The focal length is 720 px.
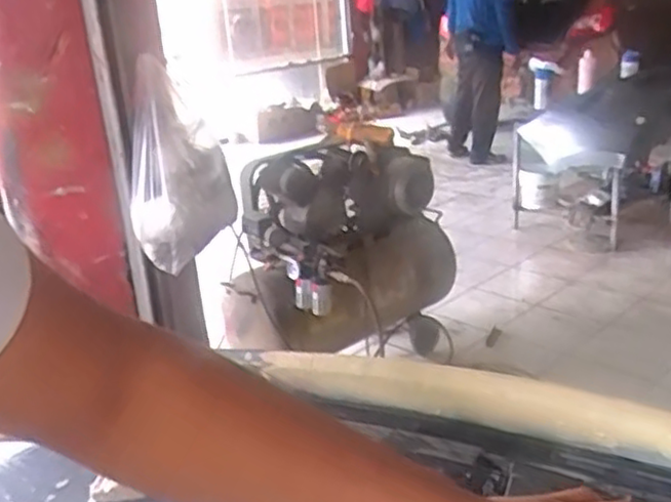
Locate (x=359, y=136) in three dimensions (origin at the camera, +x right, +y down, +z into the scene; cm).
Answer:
(8.8, -41.9, 263.4)

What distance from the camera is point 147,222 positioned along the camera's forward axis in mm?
1366

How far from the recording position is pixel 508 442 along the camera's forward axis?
66.6 centimetres

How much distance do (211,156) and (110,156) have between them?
196 mm

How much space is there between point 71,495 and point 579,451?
17.69 inches

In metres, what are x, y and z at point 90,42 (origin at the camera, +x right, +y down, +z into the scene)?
(-0.456, -0.389, 1.338)

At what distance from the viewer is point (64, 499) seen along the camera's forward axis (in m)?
0.62

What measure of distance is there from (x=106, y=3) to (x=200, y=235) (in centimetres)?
45.6

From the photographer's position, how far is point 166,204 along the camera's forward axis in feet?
4.39

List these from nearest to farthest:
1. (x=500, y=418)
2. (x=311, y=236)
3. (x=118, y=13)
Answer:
1. (x=500, y=418)
2. (x=118, y=13)
3. (x=311, y=236)

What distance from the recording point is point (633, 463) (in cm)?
63.5

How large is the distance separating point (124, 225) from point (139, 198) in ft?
0.24

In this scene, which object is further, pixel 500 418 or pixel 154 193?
pixel 154 193

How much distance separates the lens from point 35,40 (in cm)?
134.6

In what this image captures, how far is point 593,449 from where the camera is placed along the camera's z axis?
64.8 centimetres

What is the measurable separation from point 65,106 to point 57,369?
115.3 centimetres

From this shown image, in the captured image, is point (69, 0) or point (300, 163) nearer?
point (69, 0)

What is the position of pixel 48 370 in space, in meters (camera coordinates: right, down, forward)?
(-0.137, 0.057, 0.344)

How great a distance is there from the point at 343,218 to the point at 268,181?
1.576 feet

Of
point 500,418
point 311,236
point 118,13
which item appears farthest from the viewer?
point 311,236

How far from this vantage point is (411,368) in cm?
74.0

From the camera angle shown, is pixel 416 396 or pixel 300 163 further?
pixel 300 163

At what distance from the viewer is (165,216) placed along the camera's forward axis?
1342 millimetres
